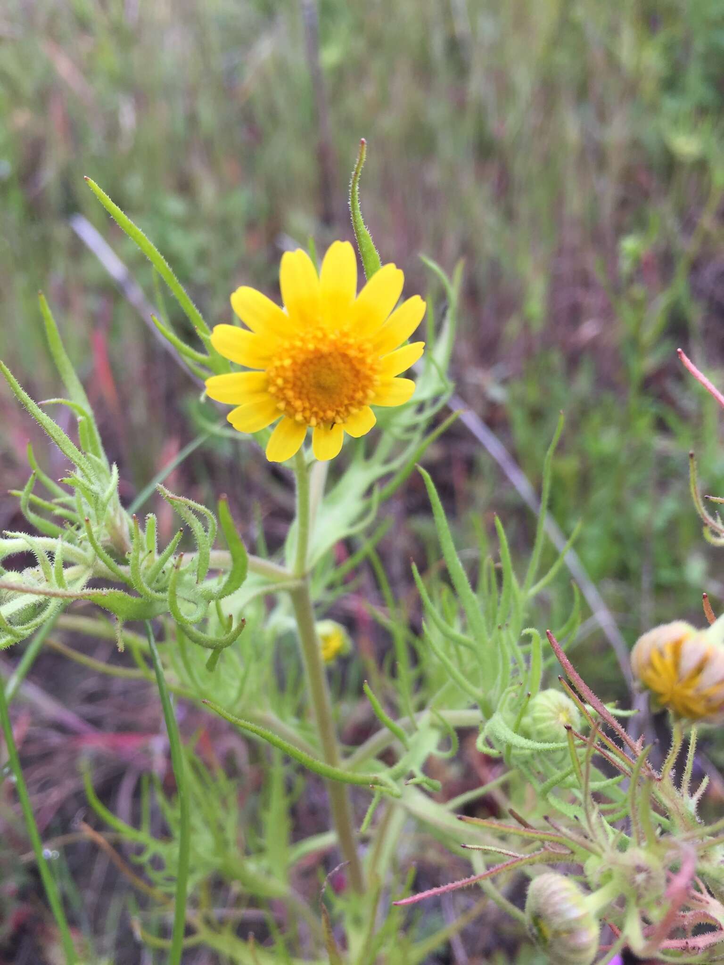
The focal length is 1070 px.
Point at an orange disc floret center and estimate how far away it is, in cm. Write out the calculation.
Position in the image: (323, 376)
Opposite edges: (268, 386), (378, 367)
Size in pixels = sqrt((378 - 268)^2 + (386 - 367)^2) = 112 px
Real size: about 1.7 cm
Distance = focal length * real size / size in pixels = 1070 * 1.7 / 112 = 16.2 cm
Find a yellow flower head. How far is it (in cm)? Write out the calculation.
Position in the image: (318, 353)
Opposite edges: (234, 427), (401, 276)
Size in pixels = sqrt((401 - 234)^2 + (427 - 276)^2) = 225 px
Real size: about 3.4 cm
Distance = focal length * real size / size in pixels = 1070 * 3.4 / 225 = 16.2 cm
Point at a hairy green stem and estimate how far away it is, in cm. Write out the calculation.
Position in the image: (320, 680)
Opposite edges: (297, 456), (355, 889)
Size in pixels = sqrt((355 - 297)^2 + (889 - 456)^2) = 437 px
Real size: about 8.1 cm
Distance = focal length * real size / size in pixels = 1070 * 8.1 / 437 = 19.8 cm
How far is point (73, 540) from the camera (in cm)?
16.4
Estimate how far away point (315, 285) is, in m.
0.160
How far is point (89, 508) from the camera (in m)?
0.160
